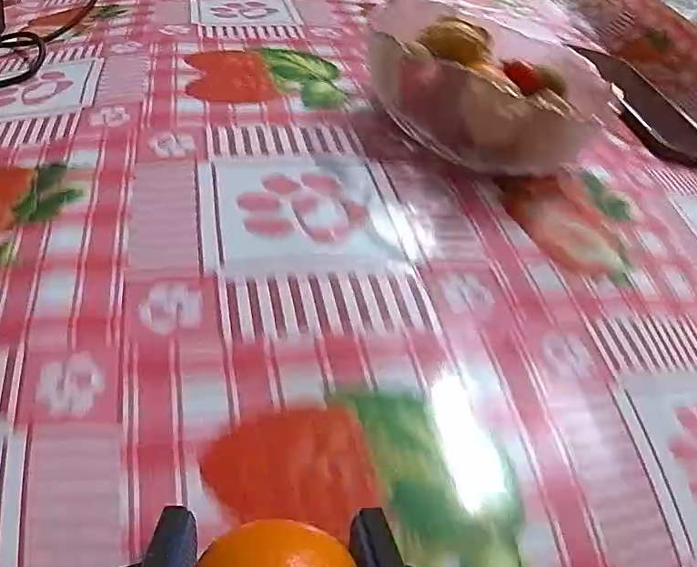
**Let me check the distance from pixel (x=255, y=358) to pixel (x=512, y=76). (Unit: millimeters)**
196 mm

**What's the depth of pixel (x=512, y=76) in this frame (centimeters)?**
25.9 cm

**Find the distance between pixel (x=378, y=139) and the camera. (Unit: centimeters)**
25.3 cm

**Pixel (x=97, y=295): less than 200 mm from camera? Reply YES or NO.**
YES

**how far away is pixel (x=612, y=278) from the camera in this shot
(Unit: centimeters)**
21.4 cm

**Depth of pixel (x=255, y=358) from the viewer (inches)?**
6.1 in

